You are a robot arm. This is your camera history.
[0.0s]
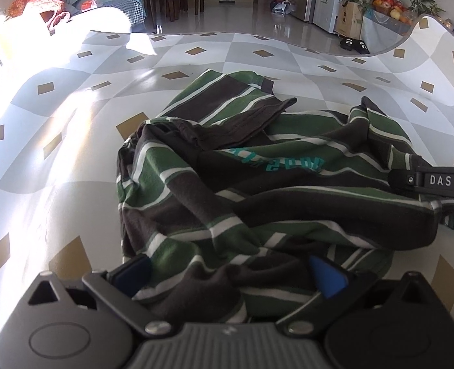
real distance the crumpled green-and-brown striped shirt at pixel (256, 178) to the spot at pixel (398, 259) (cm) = 14.2
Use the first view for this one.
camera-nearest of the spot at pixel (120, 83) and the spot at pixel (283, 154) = spot at pixel (283, 154)
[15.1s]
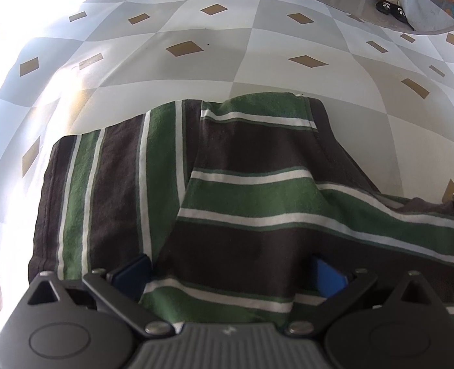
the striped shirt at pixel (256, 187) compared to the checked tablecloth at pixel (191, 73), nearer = striped shirt
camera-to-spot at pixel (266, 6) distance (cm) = 39.3
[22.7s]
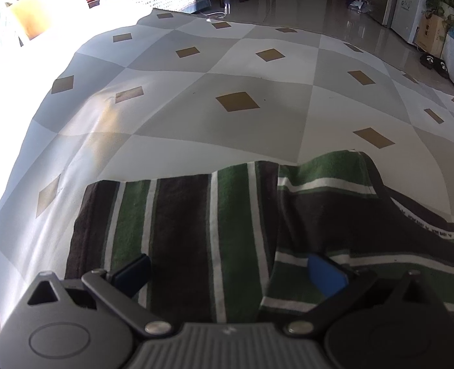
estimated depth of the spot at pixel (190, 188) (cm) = 18.3
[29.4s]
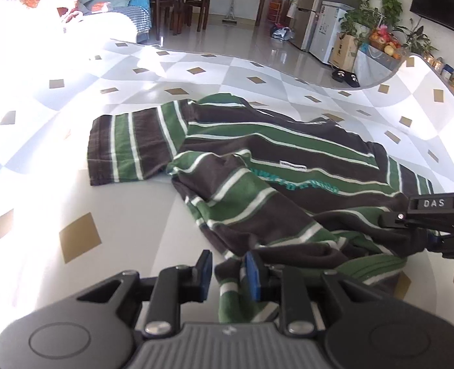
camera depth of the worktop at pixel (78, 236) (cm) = 20.2
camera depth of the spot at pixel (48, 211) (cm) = 22.7
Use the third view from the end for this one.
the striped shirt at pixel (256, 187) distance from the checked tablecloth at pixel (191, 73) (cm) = 16.4
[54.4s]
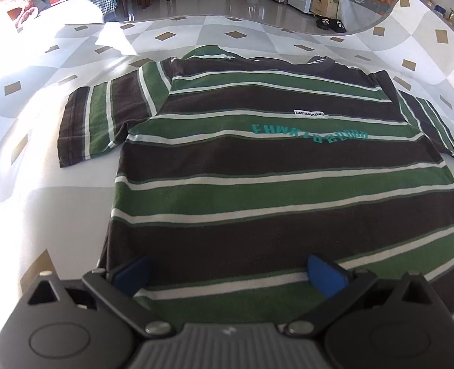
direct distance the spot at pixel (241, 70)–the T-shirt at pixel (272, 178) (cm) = 18.1
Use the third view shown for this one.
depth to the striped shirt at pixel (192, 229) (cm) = 16.0
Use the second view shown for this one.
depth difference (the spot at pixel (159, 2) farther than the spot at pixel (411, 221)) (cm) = 31.2
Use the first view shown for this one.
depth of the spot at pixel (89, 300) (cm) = 7.6
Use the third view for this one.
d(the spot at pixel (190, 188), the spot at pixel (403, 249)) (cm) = 16.4
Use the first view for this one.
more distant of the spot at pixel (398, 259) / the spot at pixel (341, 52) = spot at pixel (341, 52)
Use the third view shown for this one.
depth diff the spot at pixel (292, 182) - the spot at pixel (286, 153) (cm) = -3.1
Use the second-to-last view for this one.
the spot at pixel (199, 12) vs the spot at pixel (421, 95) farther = spot at pixel (199, 12)
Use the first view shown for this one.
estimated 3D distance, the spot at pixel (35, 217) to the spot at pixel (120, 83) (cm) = 31.0
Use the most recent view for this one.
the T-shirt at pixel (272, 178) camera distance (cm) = 20.0
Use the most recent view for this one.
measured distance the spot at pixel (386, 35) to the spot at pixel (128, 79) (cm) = 79.8
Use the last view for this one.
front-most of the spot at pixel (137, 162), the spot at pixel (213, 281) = spot at pixel (213, 281)
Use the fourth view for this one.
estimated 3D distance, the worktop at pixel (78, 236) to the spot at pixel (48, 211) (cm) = 7.2
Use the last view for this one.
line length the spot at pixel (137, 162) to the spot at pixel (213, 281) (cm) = 12.2
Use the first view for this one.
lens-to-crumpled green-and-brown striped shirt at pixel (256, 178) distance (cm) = 19.4
